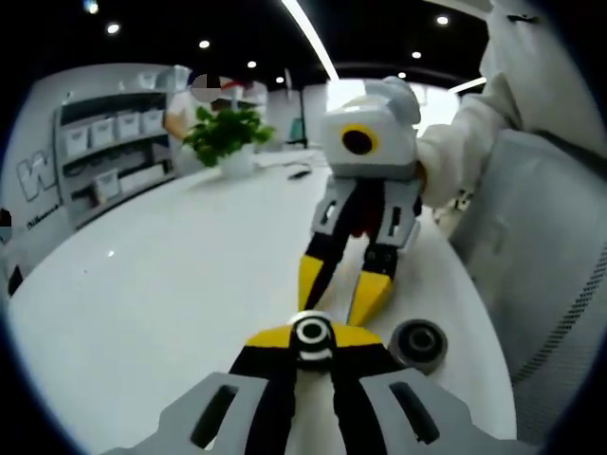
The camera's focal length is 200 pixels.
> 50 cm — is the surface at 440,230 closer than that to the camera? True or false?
True
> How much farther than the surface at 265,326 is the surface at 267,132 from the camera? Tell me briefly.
About 54.0 cm further away.
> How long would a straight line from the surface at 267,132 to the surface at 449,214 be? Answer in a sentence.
That's roughly 222.9 cm.
